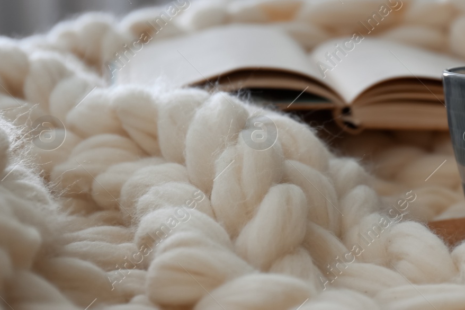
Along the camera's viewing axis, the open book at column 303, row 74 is 26.4 inches out.
